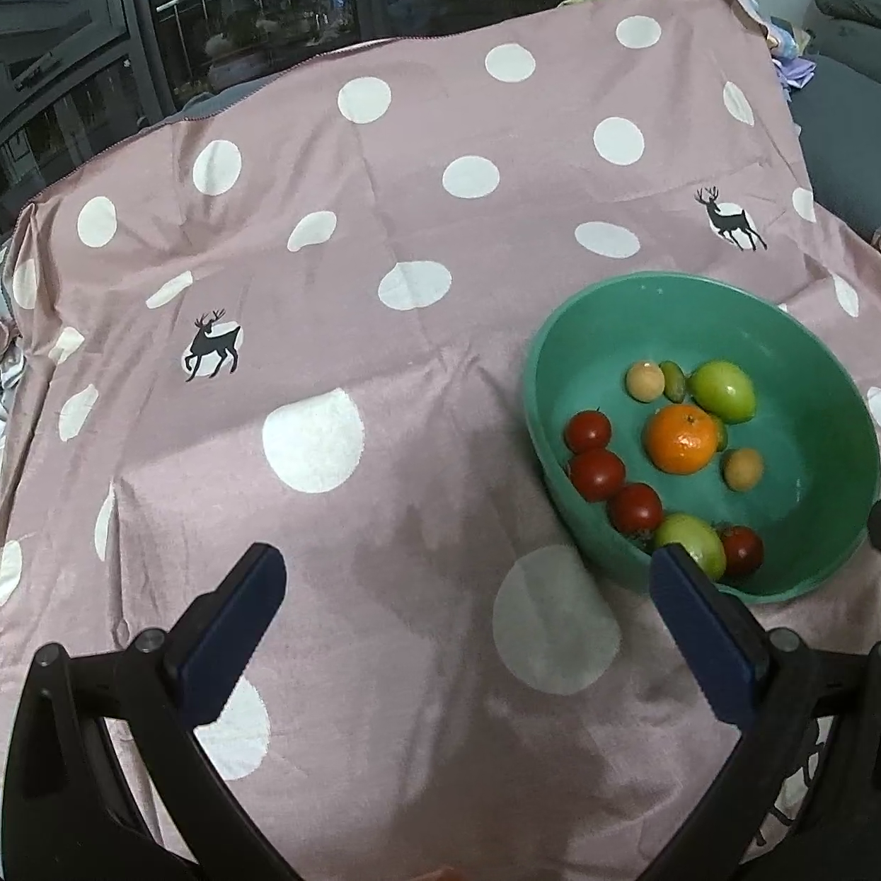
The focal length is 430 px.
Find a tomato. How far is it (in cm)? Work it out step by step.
Position in the image: (598, 473)
Edges: (586, 452), (609, 497)
Size in pixels = sqrt((609 - 586)**2 + (497 - 452)**2) = 51 px
Physical size ~ 2.9 cm
Distance from the camera = focal length * physical size / size in pixels = 430 * 2.9 / 51 = 24.5 cm
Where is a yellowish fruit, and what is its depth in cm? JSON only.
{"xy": [744, 467], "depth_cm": 22.5}
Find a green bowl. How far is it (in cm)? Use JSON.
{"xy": [814, 435], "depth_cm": 21.7}
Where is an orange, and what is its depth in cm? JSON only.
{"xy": [681, 435], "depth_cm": 22.6}
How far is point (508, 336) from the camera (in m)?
0.284
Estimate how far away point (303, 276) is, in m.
0.401
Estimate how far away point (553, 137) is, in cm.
45.7
